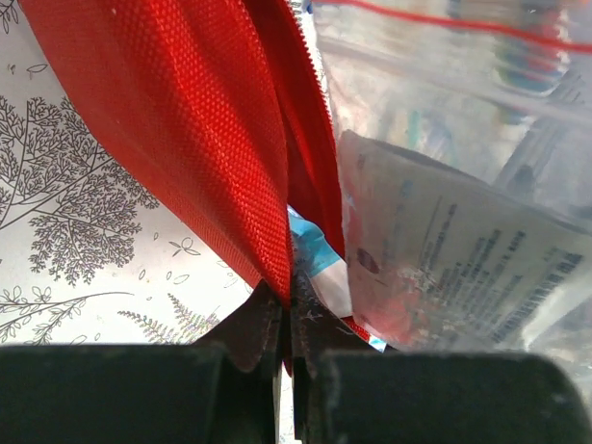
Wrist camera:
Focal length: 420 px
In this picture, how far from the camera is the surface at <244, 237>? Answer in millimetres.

About 98 mm.

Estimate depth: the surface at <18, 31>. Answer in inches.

About 6.4 in.

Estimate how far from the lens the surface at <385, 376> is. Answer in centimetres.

About 3.2 cm.

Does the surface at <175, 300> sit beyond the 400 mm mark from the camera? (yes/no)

No.

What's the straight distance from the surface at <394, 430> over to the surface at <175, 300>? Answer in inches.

About 8.7 in.

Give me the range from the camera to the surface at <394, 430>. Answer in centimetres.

About 3.0 cm.

